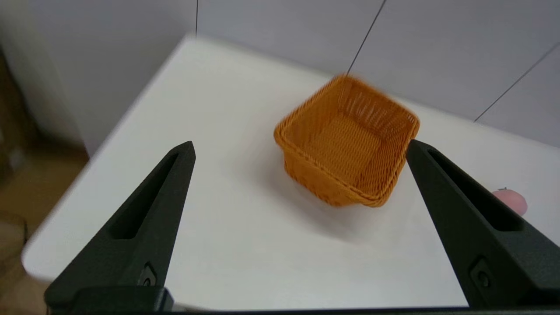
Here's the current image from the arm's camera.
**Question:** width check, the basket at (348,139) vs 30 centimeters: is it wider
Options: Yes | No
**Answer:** No

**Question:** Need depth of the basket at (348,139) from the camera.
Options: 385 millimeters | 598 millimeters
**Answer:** 598 millimeters

